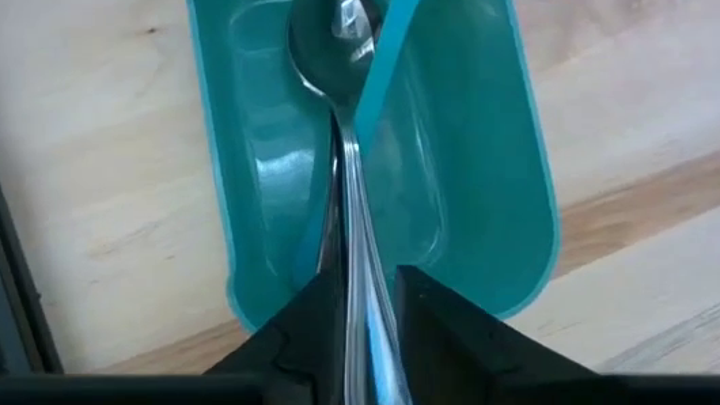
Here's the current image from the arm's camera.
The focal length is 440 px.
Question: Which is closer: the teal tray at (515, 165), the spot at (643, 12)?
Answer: The teal tray at (515, 165)

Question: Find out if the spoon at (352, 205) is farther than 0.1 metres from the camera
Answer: Yes

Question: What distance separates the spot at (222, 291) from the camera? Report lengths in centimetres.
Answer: 17.3 centimetres

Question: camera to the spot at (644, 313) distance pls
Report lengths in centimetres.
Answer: 21.7 centimetres

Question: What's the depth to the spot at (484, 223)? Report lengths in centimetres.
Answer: 16.9 centimetres

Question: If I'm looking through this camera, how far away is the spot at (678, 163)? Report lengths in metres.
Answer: 0.231 metres

